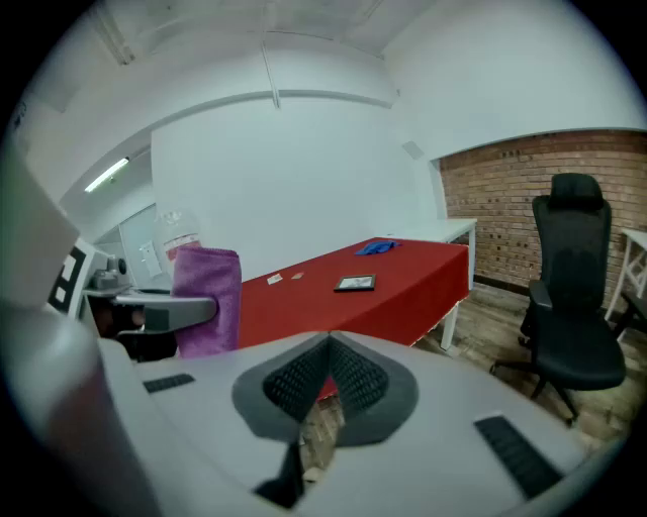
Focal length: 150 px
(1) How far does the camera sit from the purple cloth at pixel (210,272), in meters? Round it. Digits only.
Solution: 0.14
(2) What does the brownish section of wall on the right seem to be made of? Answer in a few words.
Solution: Bricks
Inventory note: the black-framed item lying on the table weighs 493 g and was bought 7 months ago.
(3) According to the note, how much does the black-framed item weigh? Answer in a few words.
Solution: 493 g
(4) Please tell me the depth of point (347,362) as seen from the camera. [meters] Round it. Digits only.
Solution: 0.08
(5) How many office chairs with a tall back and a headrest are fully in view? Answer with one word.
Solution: One
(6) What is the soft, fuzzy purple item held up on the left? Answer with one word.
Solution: Towel
